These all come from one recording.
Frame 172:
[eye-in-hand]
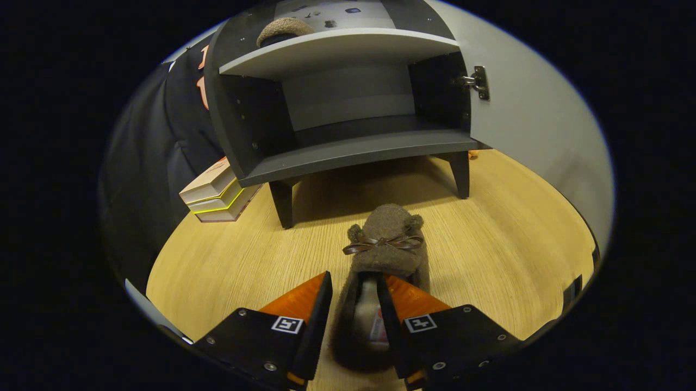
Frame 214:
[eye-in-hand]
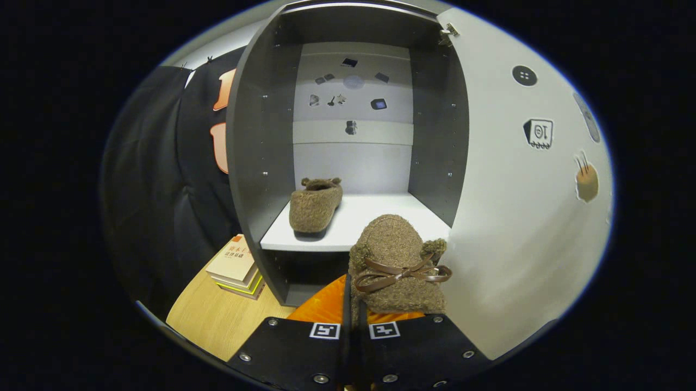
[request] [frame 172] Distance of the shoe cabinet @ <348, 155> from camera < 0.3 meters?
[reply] yes
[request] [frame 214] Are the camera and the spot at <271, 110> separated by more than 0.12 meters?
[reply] yes
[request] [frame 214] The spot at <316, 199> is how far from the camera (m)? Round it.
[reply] 0.27 meters.
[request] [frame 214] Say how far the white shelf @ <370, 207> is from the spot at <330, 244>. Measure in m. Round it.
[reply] Just about 0.18 meters.
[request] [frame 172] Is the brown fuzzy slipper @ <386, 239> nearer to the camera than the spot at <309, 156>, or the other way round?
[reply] The brown fuzzy slipper @ <386, 239>, it seems.
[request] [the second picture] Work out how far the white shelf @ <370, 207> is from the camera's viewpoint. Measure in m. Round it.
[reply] Roughly 0.42 meters.
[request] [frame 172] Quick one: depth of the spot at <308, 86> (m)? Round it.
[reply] That's 0.36 meters.
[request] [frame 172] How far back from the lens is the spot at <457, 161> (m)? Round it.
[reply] Somewhere near 0.25 meters.
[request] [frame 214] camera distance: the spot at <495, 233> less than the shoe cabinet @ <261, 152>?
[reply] yes
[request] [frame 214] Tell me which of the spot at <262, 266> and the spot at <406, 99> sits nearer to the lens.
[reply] Pretty sure it's the spot at <262, 266>.
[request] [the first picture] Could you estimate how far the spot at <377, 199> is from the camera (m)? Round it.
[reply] Its depth is about 0.32 meters.
